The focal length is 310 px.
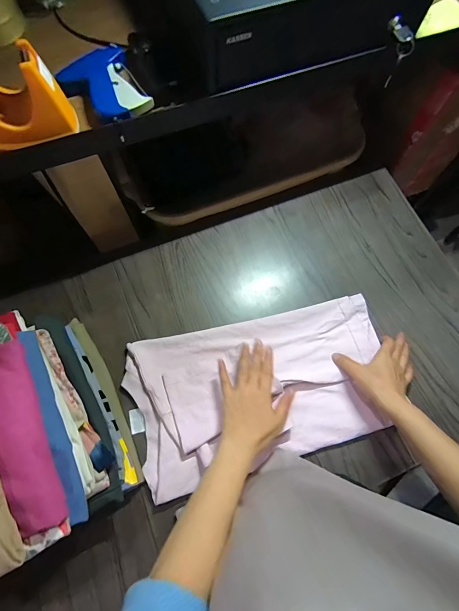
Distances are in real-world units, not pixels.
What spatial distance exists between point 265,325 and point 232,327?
63mm

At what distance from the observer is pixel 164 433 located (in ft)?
1.752

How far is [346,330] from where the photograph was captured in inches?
23.83

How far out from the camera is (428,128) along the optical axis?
26.93 inches

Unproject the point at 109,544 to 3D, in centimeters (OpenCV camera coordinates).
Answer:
(-19.1, 38.1, 49.8)

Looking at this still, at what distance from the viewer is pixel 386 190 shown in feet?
2.384

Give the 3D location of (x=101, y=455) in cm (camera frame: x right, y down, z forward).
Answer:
(-18.6, 21.8, 45.3)

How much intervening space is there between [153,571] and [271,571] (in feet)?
0.474

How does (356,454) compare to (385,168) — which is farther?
(385,168)

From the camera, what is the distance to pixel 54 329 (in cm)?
52.0

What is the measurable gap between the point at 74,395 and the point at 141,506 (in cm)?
21.5

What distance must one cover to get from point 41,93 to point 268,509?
521mm

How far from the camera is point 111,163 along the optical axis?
0.643 metres

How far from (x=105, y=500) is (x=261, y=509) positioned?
238 millimetres

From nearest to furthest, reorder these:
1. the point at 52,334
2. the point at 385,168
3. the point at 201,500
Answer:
the point at 201,500 → the point at 52,334 → the point at 385,168

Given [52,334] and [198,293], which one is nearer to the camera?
[52,334]

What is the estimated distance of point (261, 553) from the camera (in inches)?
10.68

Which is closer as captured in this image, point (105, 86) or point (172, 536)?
point (172, 536)

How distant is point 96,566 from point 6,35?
0.819m

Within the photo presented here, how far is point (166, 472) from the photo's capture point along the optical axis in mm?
510

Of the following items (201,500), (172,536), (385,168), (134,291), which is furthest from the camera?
(385,168)

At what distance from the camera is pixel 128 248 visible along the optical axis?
0.819 meters

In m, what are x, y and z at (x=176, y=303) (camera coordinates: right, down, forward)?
(-0.107, -0.003, 0.628)
